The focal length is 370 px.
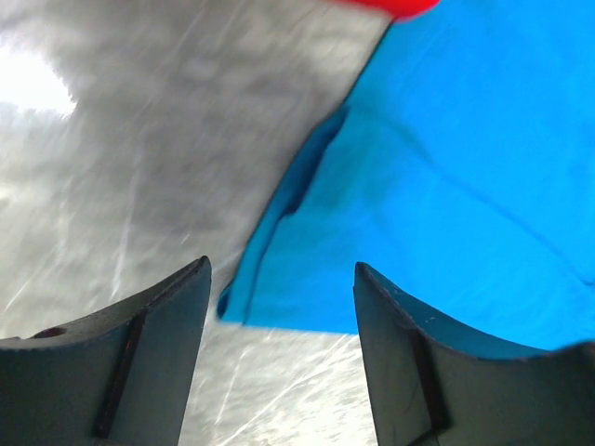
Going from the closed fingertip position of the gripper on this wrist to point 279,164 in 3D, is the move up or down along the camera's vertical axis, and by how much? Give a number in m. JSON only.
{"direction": "up", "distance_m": 0.044}

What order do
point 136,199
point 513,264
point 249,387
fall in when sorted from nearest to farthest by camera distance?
1. point 136,199
2. point 249,387
3. point 513,264

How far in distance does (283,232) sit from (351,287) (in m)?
0.076

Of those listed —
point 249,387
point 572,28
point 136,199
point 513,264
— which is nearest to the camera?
point 136,199

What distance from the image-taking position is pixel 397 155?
179mm

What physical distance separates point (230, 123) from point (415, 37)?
8.1 cm

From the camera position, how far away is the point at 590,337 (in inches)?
20.62

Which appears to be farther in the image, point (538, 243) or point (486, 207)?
point (538, 243)

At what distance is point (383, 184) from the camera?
0.188 metres

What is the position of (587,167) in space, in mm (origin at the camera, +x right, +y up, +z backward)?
(197, 39, -244)

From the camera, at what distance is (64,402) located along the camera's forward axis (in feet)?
0.193

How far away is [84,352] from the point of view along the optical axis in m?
0.062

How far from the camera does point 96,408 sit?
6.7 centimetres

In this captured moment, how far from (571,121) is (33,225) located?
0.276 m

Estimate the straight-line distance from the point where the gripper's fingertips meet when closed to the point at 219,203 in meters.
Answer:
0.041

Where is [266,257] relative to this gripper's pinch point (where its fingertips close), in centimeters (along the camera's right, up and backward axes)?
(-1.0, 0.1, -4.2)

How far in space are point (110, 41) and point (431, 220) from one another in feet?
0.610

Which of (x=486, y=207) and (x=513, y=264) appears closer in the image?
(x=486, y=207)

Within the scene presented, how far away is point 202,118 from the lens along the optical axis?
135mm

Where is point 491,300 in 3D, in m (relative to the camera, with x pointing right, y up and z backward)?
(0.175, -0.067, -0.324)

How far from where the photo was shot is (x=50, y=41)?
10.5 cm

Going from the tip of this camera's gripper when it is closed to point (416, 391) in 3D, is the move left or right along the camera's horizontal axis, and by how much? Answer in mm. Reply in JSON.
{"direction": "right", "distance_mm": 30}

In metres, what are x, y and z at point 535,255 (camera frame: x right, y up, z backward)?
(0.198, -0.025, -0.299)

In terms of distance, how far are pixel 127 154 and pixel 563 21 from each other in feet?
0.643

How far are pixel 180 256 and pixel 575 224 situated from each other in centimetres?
30.5

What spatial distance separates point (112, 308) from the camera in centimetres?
9.3

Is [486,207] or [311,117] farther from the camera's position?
[486,207]
